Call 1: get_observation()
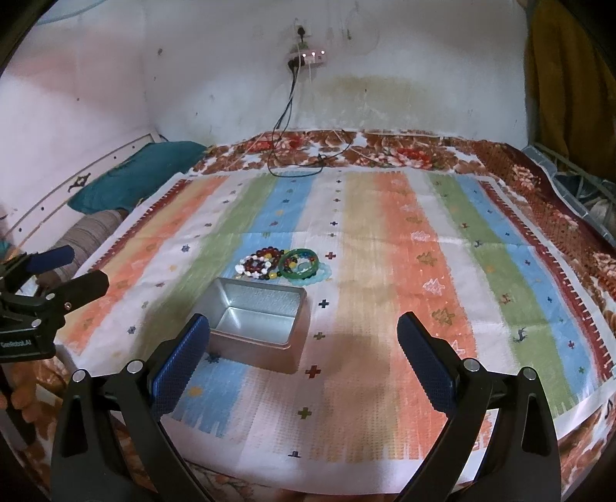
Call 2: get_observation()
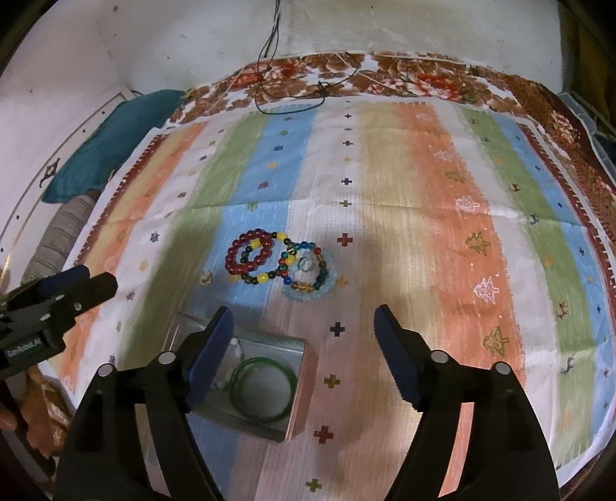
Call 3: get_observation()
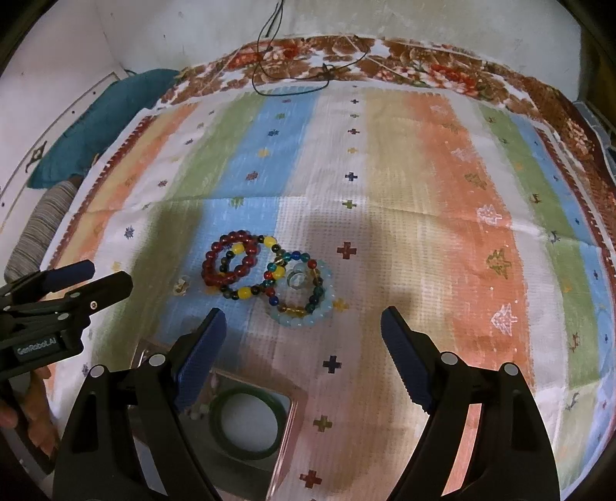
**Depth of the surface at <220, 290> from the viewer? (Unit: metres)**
0.247

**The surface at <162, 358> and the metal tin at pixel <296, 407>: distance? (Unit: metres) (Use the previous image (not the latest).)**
0.131

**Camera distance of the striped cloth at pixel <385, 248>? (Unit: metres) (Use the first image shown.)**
0.452

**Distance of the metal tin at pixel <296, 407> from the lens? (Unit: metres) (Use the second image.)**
0.159

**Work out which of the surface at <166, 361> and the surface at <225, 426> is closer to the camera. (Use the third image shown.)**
surface at <166, 361>

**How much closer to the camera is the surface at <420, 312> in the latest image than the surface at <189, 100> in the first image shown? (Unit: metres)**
0.773

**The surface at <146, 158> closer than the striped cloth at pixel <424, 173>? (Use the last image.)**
no

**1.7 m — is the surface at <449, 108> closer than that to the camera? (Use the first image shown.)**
yes

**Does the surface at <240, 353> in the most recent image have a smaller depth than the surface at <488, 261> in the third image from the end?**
yes

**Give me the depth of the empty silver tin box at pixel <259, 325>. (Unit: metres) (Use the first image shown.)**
0.337

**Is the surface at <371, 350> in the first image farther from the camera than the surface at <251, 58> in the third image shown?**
no

